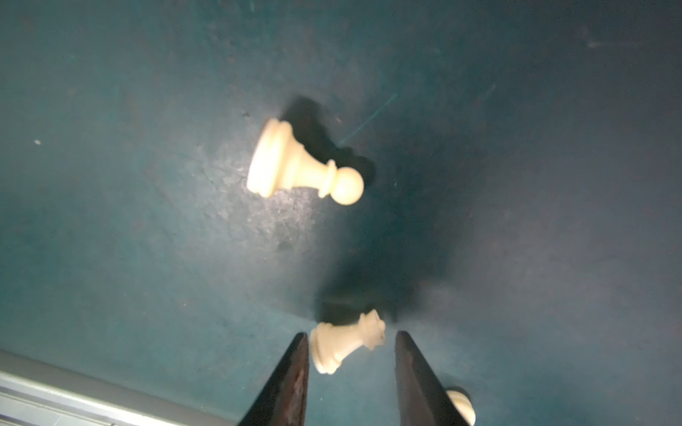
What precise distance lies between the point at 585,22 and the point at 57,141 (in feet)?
0.573

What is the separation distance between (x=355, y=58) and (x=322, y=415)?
16.2 cm

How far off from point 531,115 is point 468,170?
0.075 ft

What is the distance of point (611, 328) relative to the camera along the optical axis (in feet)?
0.330

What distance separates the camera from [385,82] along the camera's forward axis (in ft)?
0.246

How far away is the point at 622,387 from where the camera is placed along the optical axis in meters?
0.112

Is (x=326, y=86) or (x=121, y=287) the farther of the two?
(x=121, y=287)

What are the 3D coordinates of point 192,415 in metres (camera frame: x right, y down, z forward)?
(-0.088, 0.112, 0.149)

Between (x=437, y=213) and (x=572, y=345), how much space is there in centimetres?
8.6

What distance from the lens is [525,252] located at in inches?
3.60

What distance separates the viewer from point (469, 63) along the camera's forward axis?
0.071 m

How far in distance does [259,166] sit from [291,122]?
0.070 ft

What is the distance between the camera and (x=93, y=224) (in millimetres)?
104

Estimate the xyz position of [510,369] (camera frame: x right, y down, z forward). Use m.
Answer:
(0.078, 0.067, 0.113)

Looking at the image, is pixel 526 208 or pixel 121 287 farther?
pixel 121 287

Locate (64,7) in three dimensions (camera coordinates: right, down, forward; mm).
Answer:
(-84, -58, 75)

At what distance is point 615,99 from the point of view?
0.071 m

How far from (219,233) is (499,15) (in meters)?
0.115

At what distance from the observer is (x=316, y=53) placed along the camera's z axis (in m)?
0.074

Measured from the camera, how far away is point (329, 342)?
0.099 metres
